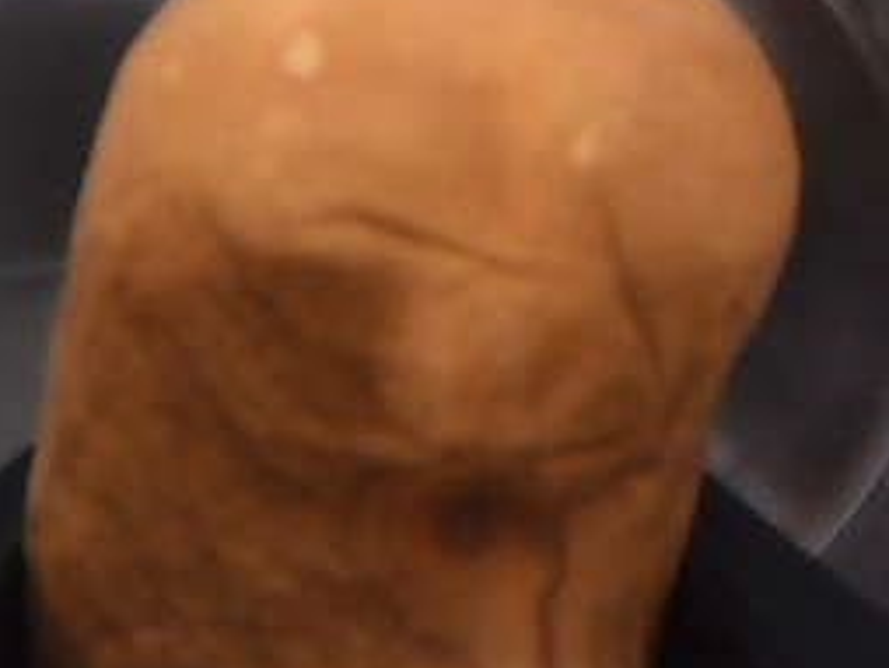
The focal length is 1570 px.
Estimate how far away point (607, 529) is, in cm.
9.3
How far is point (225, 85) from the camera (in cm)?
9.3
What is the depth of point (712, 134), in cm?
9.2
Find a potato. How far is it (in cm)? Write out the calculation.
Location: (446, 183)
Edge pixels: (55, 363), (681, 542)
Span in pixels = sqrt((681 - 55)**2 + (542 - 363)**2) = 651 px
True span ~ 4.0 cm
Distance from the camera = focal length * true span / span in pixels = 1570 * 4.0 / 651 = 9.6 cm
